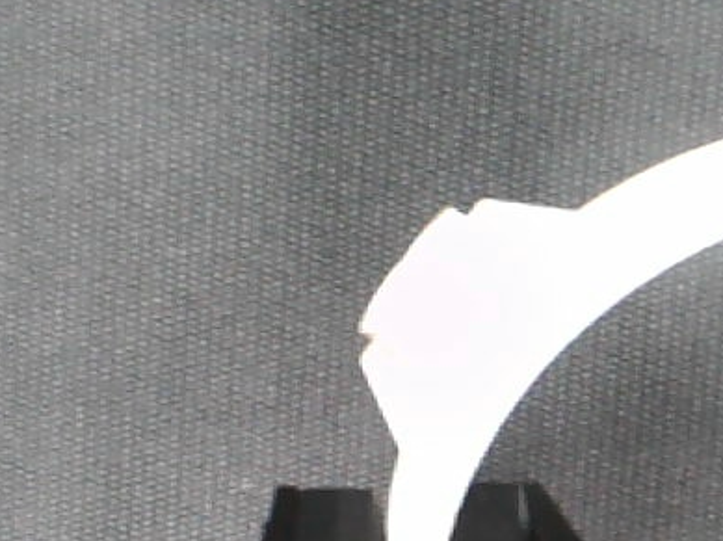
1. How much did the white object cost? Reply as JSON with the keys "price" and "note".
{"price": null, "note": "The price can't be told from the photo."}
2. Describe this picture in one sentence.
A bright white curved piece with a wider, notched section lies on a grey woven-textured surface, with dark gripper tips at the bottom edge.
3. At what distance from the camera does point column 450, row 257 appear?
About 12.8cm.
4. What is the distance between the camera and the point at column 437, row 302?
12.5cm from the camera.
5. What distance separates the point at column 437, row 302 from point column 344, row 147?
It's about 6.6cm.
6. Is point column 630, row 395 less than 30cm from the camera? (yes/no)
Yes.
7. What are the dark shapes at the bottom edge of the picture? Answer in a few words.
Probably the gripper's finger tips
